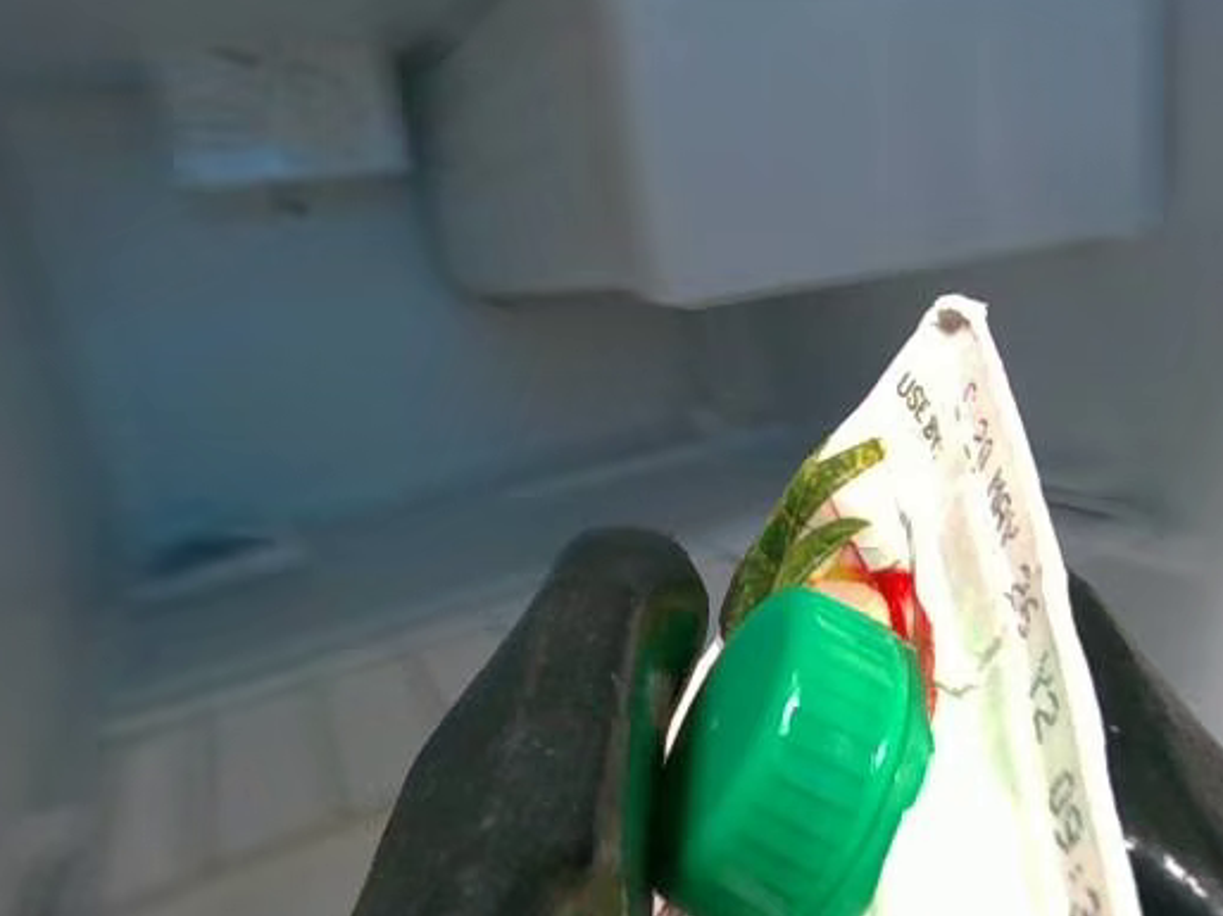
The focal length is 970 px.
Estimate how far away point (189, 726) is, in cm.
28.6
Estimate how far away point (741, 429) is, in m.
0.509
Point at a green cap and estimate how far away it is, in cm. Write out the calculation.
Pixel: (793, 769)
Edges: (684, 729), (898, 822)
Size in pixels = √((898 - 684)² + (822 - 729)²) = 233 px
True size ≈ 1.8 cm
Distance = focal length · true size / size in pixels = 970 · 1.8 / 233 = 7.5 cm
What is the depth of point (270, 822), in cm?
23.9
